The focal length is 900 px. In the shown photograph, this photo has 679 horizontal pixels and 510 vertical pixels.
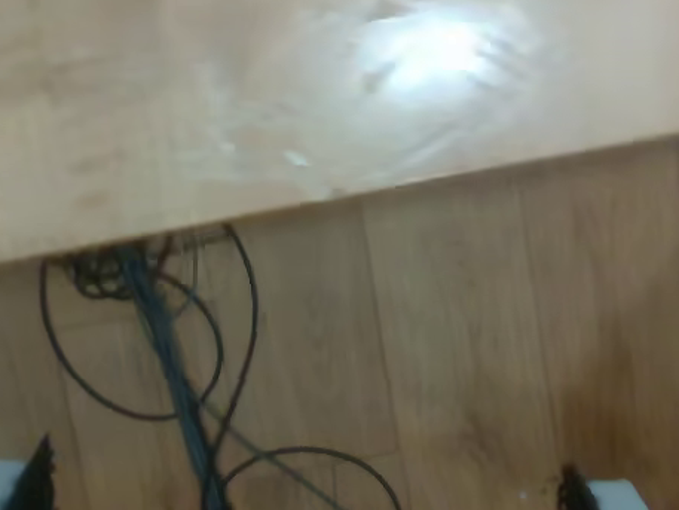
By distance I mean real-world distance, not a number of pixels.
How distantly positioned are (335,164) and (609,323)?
0.192 metres

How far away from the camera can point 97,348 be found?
45.0 centimetres

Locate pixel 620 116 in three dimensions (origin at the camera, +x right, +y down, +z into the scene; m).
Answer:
(0.103, -0.051, 0.340)

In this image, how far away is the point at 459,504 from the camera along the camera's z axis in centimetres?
46.4

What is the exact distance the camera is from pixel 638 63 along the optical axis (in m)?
0.337

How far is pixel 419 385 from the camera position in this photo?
0.456 meters

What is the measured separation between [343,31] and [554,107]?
0.083 meters

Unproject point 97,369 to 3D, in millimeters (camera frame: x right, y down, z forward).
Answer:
(-121, 57, 451)

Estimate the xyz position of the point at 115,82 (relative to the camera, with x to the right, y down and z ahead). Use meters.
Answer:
(-0.083, -0.063, 0.332)

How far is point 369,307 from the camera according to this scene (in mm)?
450

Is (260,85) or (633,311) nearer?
(260,85)

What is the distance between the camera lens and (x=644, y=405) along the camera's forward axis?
1.524 feet

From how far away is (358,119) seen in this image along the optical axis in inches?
13.50

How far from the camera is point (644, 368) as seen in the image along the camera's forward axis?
0.463 m

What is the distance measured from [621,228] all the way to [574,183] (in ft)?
0.110

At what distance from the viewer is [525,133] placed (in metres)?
0.339

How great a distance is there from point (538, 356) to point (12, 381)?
0.263 metres

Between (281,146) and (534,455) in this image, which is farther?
(534,455)

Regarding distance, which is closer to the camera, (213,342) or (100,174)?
(100,174)

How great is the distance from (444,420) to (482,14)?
0.696 ft

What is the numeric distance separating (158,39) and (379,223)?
154 millimetres
